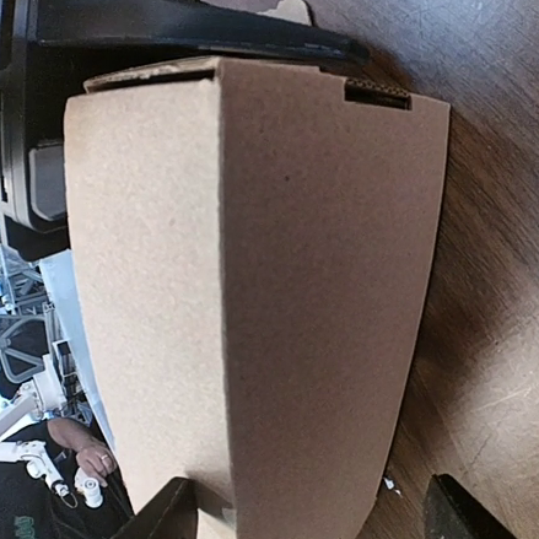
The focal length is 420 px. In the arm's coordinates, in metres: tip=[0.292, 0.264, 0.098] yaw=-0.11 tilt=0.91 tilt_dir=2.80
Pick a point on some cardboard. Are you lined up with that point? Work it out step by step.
Cardboard: at (255, 206)
Going straight down, the gripper lands at: (483, 391)
Offset right in the image ≈ 0.001 m
Offset up in the image ≈ 0.071 m
Image right, in the arm's axes = (cos(yaw), sin(yaw)) = (cos(-0.11), sin(-0.11)) = (0.994, -0.110)
Image up, in the arm's axes = (-sin(yaw), cos(yaw)) = (0.110, 0.994)
Move = offset right · image right + offset up · image up = 0.001 · (0.994, -0.110) + 0.071 · (0.110, 0.994) = (0.009, 0.070) m
Goal = tip + move = (0.292, 0.264) + (0.009, 0.070) = (0.301, 0.334) m
Length of the move = √(0.009² + 0.070²) = 0.071 m
Lined up (within 0.02 m)? 0.071 ≥ 0.02, so no
